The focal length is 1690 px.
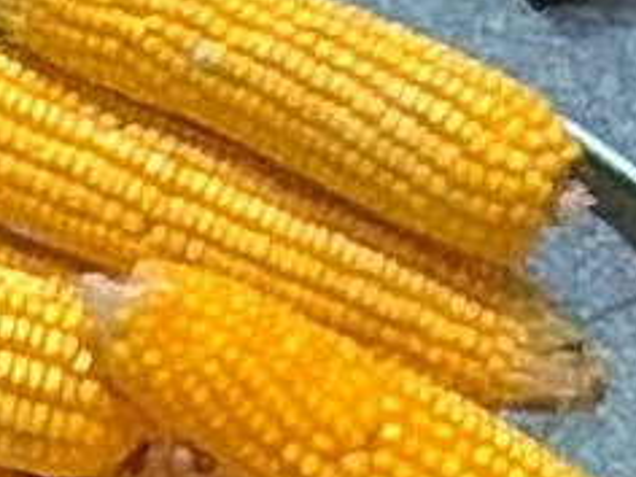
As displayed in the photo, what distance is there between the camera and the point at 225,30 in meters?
0.503

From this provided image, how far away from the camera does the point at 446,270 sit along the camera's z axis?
20.32 inches

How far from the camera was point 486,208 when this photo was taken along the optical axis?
487 mm

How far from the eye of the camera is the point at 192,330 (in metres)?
0.459

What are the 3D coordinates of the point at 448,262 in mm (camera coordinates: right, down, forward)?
(39, 7, 517)

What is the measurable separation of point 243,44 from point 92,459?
12.9 cm

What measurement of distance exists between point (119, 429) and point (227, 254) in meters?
0.065

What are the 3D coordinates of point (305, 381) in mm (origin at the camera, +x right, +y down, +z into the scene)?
(-4, 38, 460)

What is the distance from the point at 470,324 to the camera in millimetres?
512

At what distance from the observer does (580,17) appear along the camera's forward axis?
1099 mm

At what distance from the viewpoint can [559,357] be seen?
1.685ft

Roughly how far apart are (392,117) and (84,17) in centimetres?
10.1

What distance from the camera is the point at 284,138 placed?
504 mm

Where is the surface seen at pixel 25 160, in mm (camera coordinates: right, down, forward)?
(-91, -24, 524)

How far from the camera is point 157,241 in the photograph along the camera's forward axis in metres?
0.520
